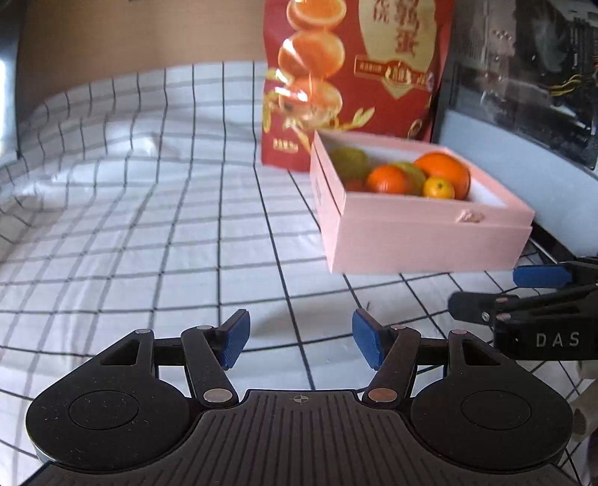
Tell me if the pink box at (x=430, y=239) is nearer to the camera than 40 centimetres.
Yes.
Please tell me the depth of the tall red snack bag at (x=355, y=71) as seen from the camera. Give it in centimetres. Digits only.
30.4
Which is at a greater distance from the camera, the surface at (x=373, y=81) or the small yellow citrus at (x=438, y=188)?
surface at (x=373, y=81)
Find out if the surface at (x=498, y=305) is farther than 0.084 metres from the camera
Yes.
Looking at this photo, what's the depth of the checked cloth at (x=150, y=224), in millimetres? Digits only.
262
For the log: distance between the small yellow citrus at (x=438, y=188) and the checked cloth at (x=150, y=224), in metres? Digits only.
0.289
